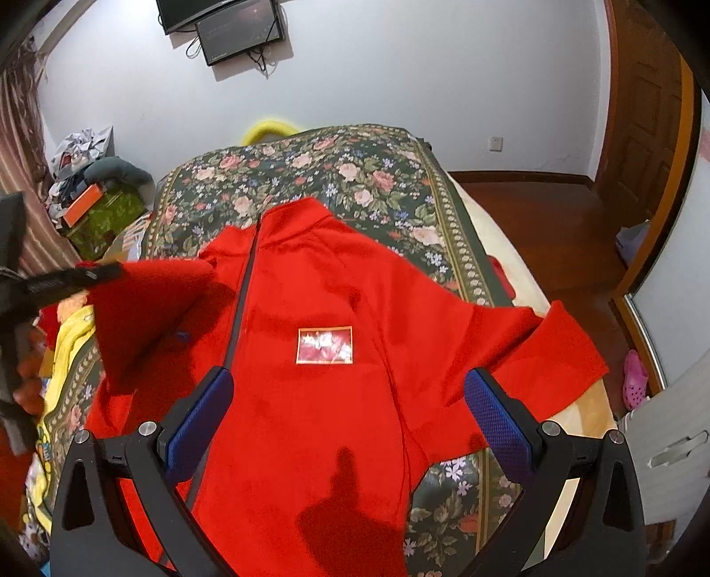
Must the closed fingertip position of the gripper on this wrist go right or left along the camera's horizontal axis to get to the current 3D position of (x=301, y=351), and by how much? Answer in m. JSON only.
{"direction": "left", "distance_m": 0.048}

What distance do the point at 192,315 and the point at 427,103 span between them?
1.421 m

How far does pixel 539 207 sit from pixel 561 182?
51.4cm

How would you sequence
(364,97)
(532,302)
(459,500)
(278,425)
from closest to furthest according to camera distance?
(459,500)
(278,425)
(532,302)
(364,97)

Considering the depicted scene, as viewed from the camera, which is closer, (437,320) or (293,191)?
(437,320)

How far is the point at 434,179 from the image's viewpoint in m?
0.515

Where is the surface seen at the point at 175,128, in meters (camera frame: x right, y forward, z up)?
(-0.979, 1.119, 0.940)

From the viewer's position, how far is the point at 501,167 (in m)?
1.359

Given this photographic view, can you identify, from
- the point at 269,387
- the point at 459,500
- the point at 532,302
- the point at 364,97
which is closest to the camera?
the point at 459,500

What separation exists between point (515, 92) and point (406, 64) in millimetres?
638

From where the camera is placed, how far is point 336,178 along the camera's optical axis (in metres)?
0.489

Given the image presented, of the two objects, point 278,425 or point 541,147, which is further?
point 541,147

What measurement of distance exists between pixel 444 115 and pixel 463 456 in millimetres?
1510

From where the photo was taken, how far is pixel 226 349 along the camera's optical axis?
0.952 feet

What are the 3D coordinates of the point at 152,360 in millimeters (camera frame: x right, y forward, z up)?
(-266, 297, -91)

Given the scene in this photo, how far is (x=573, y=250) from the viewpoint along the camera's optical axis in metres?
0.991

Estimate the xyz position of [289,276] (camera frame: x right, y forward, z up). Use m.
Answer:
(-0.069, 0.327, 0.021)

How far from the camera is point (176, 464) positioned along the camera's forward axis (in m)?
0.055

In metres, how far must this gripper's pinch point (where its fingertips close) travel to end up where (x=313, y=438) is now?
0.123

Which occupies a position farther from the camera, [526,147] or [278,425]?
[526,147]

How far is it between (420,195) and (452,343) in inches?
12.86

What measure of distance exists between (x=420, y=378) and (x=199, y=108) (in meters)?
1.603

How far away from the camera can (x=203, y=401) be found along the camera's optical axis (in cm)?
8.0

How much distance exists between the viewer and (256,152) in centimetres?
64.5

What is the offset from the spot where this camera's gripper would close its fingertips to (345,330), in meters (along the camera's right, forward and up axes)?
(-0.002, 0.151, -0.002)

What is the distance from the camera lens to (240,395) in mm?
251

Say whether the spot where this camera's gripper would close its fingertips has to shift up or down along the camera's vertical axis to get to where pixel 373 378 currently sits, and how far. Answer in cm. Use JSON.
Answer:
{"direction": "down", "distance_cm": 4.3}
